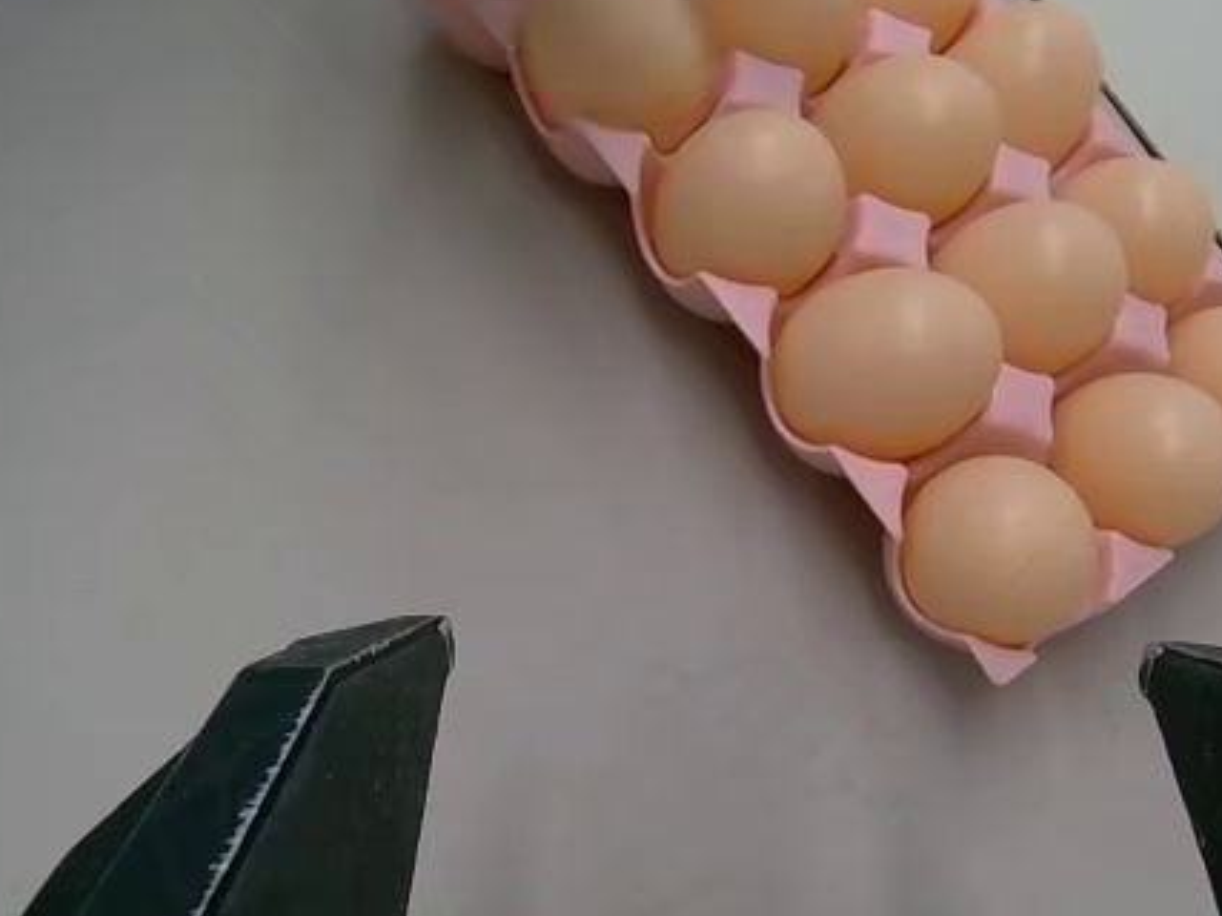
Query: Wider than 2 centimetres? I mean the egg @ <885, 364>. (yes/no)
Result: yes
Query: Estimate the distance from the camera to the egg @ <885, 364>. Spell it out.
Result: twenty-two centimetres
